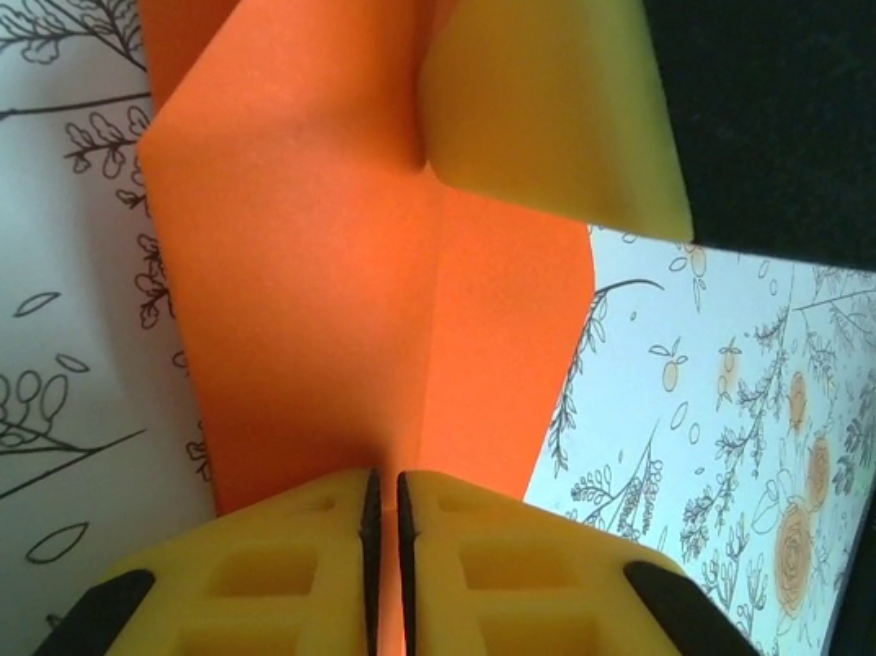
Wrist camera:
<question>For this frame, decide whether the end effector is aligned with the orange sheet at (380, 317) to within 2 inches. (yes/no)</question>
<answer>yes</answer>
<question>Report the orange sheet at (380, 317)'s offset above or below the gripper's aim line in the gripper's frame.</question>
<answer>up: 1.0 inches</answer>
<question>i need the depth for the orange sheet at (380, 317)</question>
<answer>3.6 inches</answer>
